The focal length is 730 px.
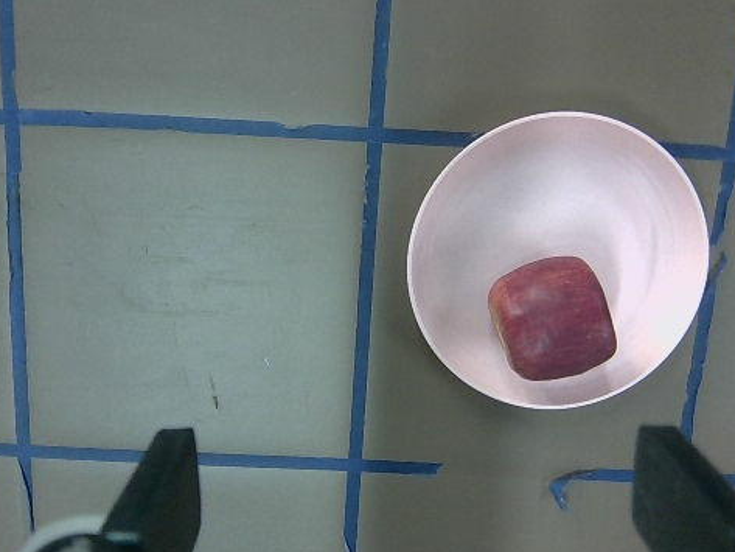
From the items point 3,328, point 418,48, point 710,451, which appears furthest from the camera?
point 710,451

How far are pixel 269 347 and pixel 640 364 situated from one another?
25.4 cm

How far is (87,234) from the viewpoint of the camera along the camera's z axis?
0.489 m

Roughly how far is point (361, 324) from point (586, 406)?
0.568ft

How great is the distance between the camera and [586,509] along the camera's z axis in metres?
0.541

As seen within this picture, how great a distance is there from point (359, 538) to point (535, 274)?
0.245 m

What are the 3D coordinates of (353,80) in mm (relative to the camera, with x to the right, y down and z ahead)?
(-9, -127, 472)

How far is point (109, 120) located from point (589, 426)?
394 mm

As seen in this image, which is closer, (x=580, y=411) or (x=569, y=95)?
(x=569, y=95)

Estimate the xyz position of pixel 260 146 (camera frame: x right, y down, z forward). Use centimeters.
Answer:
(-7.1, -8.5, 48.0)

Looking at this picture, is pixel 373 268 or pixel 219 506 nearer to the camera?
pixel 373 268

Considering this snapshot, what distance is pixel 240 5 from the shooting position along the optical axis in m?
0.461

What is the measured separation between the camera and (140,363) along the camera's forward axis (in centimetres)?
50.9

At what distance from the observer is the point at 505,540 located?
54.5 cm

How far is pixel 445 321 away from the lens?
0.492 m

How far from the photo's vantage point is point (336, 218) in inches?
19.32

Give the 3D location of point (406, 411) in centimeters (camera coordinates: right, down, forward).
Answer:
(2.8, 9.7, 52.1)

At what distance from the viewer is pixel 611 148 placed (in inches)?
18.40

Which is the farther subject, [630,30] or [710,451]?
[710,451]

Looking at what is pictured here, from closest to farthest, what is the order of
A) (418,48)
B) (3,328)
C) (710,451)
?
1. (418,48)
2. (3,328)
3. (710,451)

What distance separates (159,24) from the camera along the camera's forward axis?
46.2 centimetres

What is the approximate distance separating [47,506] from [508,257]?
1.239 ft

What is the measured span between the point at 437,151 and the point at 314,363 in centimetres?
16.9
